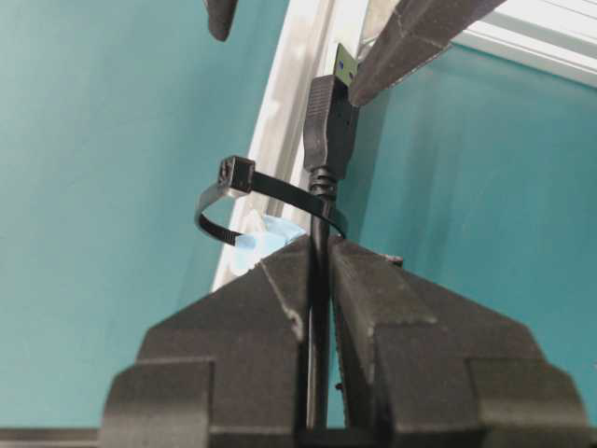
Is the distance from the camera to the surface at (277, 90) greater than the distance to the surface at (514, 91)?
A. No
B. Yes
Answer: A
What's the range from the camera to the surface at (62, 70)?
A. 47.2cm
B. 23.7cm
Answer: B
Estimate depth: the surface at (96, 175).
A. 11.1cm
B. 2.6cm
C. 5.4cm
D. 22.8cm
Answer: D
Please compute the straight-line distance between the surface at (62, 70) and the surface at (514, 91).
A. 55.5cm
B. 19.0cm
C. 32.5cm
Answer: B
